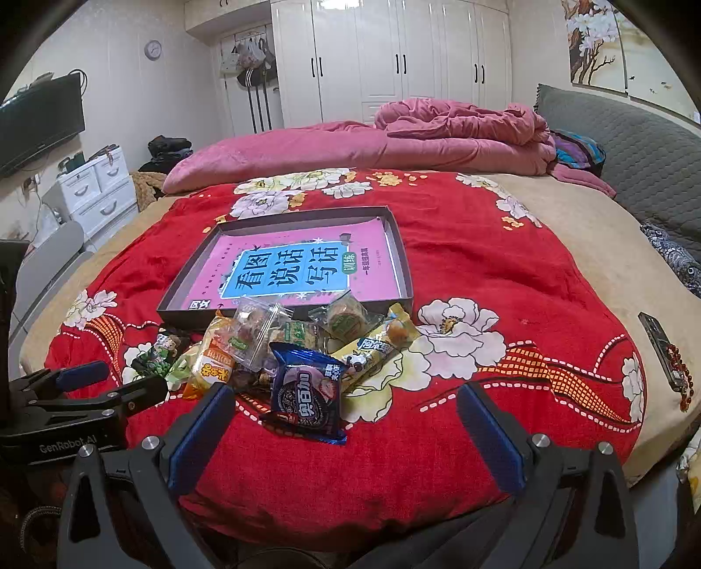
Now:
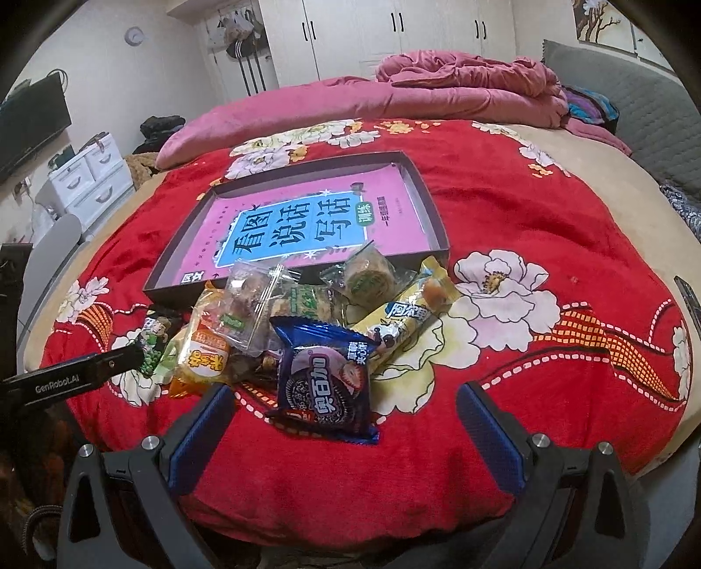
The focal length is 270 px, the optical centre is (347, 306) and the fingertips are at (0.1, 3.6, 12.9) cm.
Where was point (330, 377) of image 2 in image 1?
[311, 389]
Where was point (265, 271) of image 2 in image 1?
[266, 307]
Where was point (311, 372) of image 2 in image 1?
[297, 384]
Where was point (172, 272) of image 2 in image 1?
[181, 297]
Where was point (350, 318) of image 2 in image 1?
[330, 349]
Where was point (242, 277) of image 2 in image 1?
[248, 310]
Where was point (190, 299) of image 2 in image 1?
[197, 323]
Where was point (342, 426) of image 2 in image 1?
[319, 427]
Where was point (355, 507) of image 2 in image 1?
[326, 496]
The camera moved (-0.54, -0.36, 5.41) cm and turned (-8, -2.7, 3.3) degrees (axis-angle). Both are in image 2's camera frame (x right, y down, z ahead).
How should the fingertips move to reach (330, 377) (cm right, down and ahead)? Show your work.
Same point in image 1: (311, 389)
Lens distortion: too large to triangulate
Depth by eye ~ 13.8 cm
Right of the camera = (x - centre x) * depth / focal length = (330 - 347) * 13.8 / 270 = -0.9 cm
Down from the camera = (y - centre y) * depth / focal length = (377 - 306) * 13.8 / 270 = 3.6 cm
From the fingertips = (right, down, depth) - fingertips = (-0.9, 3.6, 13.8) - (0.1, 3.6, 12.9) = (-1.0, 0.0, 0.9) cm
Between the fingers? maybe
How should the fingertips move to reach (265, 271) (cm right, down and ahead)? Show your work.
Same point in image 1: (266, 307)
Lens distortion: small
Without the rotation = (266, 307) rotated by (8, 2.7, -3.3) degrees = (278, 274)
Parallax in x = 278 - 265 = 13 px
Pixels from centre = 278 - 347 = -69 px
Depth = (focal length * move right - pixels from centre * move ahead) / parallax = (270 * (-0.54) - (-69) * 5.41) / 13 = (-145.8 - (-373.29)) / 13 = 227.49 / 13 = 17.5 cm
Right of the camera ~ -5.5 cm
Down from the camera ~ -2.4 cm
From the fingertips = (right, down, depth) - fingertips = (-5.5, -2.4, 17.5) - (0.1, 3.6, 12.9) = (-5.6, -6.0, 4.6) cm
Between the fingers? no
